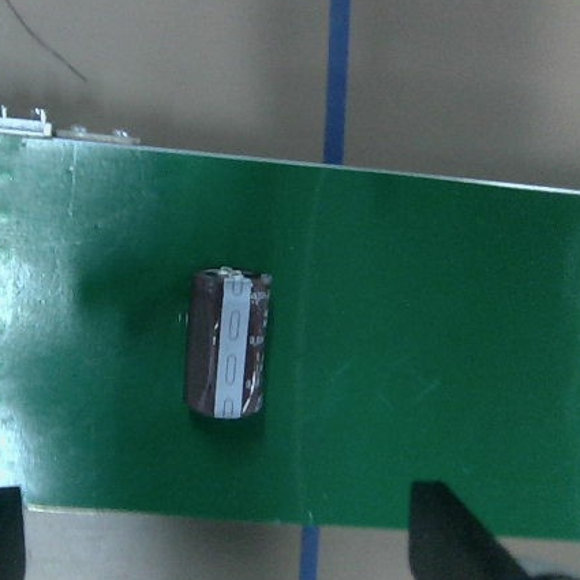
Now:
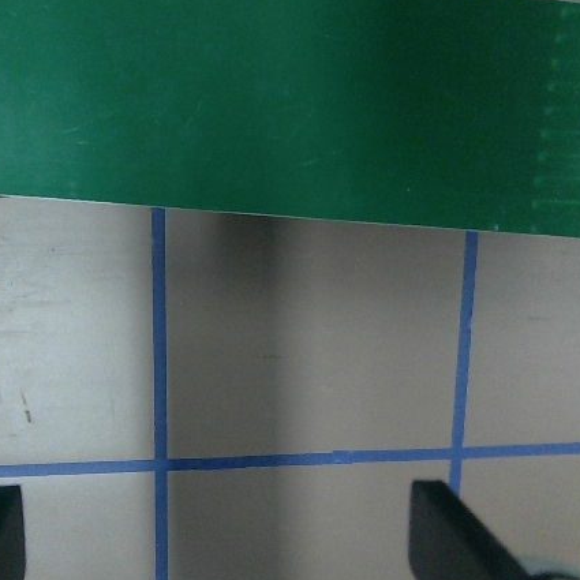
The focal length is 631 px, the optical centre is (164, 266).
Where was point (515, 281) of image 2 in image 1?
out of view
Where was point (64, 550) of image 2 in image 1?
out of view
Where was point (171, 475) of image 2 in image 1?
out of view
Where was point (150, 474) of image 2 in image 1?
out of view
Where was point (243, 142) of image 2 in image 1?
[485, 434]
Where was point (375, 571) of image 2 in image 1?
out of view
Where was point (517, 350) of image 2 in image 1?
out of view
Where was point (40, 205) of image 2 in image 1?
hidden
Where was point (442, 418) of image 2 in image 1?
out of view
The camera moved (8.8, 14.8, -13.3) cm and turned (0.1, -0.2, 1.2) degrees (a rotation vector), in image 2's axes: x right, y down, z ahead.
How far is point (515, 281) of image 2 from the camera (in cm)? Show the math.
In image 1: out of view, so can't triangulate
Depth: about 49.7 cm
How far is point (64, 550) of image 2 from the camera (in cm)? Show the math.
In image 1: out of view, so can't triangulate
Depth: about 51.0 cm
